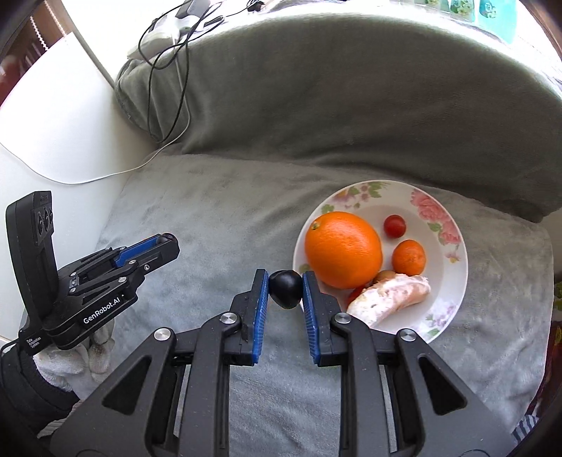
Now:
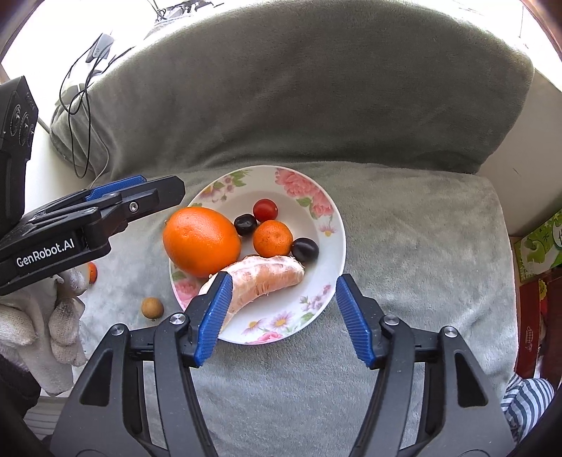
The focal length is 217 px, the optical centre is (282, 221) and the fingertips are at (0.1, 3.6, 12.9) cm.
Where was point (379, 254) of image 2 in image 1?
[477, 282]
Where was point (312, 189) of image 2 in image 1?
[443, 217]
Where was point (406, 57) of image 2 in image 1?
[528, 124]
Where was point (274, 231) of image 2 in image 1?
[418, 252]
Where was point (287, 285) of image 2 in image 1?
[416, 303]
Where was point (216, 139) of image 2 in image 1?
[341, 138]
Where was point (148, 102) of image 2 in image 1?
[278, 78]
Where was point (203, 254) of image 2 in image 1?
[361, 266]
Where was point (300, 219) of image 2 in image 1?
[427, 241]
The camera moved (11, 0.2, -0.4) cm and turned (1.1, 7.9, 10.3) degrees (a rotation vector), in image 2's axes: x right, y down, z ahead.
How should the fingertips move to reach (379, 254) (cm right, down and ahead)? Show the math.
Match in image 1: (477, 282)
Lens distortion: too large to triangulate
Depth by eye ≈ 19.3 cm
Right of the camera ≈ 9.4 cm
Down from the camera ≈ 3.1 cm
From the fingertips = (right, down, depth) − fingertips = (9.4, 3.1, 19.3) − (0.1, 3.6, 12.9) = (9.3, -0.5, 6.4) cm
Between the fingers? no
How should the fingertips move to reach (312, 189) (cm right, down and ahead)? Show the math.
Match in image 1: (443, 217)
Lens distortion: too large to triangulate
Depth by eye ≈ 20.6 cm
Right of the camera = (x − centre x) × depth ÷ focal length = (312 − 282) × 20.6 ÷ 217 = 2.8 cm
Down from the camera = (y − centre y) × depth ÷ focal length = (189 − 221) × 20.6 ÷ 217 = -3.0 cm
From the fingertips = (right, down, depth) − fingertips = (2.8, -3.0, 20.6) − (0.1, 3.6, 12.9) = (2.7, -6.6, 7.7) cm
Between the fingers? no
